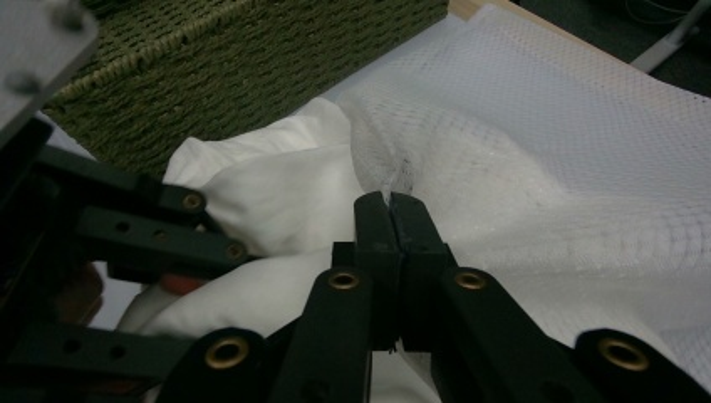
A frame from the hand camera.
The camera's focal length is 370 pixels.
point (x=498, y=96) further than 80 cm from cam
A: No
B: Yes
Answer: A
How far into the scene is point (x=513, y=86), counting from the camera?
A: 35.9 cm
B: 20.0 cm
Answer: A
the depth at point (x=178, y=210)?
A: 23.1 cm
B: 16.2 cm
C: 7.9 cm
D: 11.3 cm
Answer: D
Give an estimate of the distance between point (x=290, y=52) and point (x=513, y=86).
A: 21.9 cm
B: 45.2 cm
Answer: A
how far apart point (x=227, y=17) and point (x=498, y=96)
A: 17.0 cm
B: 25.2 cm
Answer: B
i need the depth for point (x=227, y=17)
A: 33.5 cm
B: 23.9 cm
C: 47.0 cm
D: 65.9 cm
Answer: B
